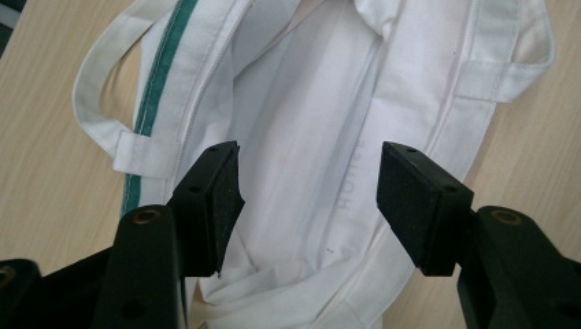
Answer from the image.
Prompt: If I'm looking through this camera, how far away is the surface at (252, 18)? Use a full sentence.
Response: Judging by eye, the surface at (252, 18) is 0.194 m from the camera.

Prompt: Distance of the surface at (344, 159) from the lens? Use a full sentence.
Response: The surface at (344, 159) is at a depth of 0.222 m.

Prompt: The surface at (62, 121) is how far from the camera? Use a full sentence.
Response: Looking through the camera, the surface at (62, 121) is about 0.296 m away.

Prompt: 0.09 m: is the surface at (510, 118) farther than that from the camera?
Response: yes

Prompt: I want to know how far the surface at (478, 69) is from the camera. Use a full sentence.
Response: From the viewpoint of this photo, the surface at (478, 69) is 0.187 m away.

Prompt: Tell me if the surface at (211, 300) is nearer to the camera than 0.44 m.
Response: yes

Prompt: How far from the camera would you say the surface at (367, 85) is? Use a full sentence.
Response: Along the camera's viewing axis, the surface at (367, 85) is 0.226 m out.

Prompt: how far between the surface at (62, 121) and the surface at (252, 18)
Use a full sentence.
Response: Measured in 3D, the distance from the surface at (62, 121) to the surface at (252, 18) is 0.235 m.

